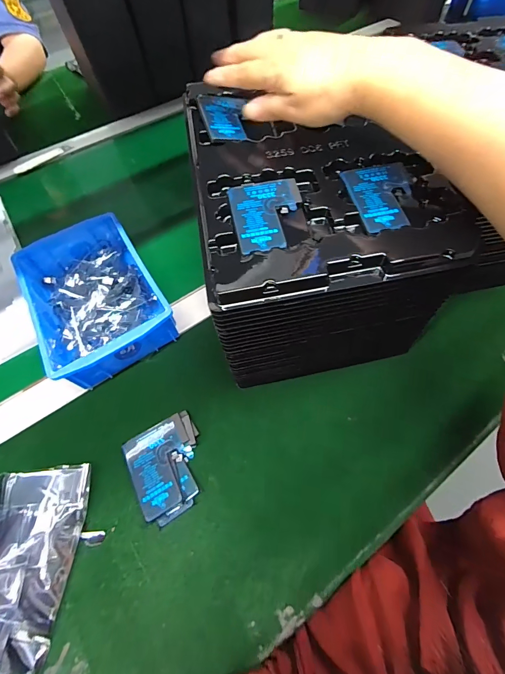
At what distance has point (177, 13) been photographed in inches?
22.40

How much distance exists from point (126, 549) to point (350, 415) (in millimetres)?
247

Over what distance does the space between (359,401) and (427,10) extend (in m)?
1.072

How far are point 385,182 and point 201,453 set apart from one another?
316 millimetres

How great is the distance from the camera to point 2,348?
44.1 cm

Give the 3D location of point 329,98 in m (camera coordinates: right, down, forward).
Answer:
(0.057, -0.176, 0.225)

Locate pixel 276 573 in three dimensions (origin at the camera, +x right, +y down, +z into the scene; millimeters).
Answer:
(23, 204, 316)

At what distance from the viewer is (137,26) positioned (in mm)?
552

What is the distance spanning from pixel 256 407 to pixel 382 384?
0.475ft

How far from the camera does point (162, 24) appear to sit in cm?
56.9

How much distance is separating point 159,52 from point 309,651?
0.877 m

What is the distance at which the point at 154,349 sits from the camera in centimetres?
41.0

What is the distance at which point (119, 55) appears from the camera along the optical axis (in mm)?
571

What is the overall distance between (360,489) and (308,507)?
0.054 metres

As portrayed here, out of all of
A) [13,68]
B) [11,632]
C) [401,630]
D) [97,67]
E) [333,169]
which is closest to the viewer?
[401,630]

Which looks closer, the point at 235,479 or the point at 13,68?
the point at 235,479

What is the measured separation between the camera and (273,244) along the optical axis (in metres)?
0.249

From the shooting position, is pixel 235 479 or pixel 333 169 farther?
pixel 235 479

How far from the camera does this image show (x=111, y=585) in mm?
326

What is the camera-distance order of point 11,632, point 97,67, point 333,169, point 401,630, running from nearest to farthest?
1. point 401,630
2. point 333,169
3. point 11,632
4. point 97,67

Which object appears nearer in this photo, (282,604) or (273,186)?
(273,186)

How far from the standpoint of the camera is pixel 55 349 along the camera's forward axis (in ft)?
1.313

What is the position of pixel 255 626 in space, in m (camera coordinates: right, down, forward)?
(0.004, 0.235, 0.303)
